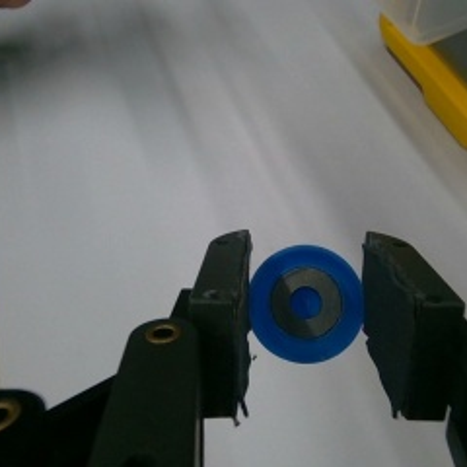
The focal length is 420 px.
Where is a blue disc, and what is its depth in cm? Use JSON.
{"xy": [306, 306], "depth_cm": 8.8}
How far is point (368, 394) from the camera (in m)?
0.229
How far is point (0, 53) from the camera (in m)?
0.367
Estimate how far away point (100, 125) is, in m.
0.326
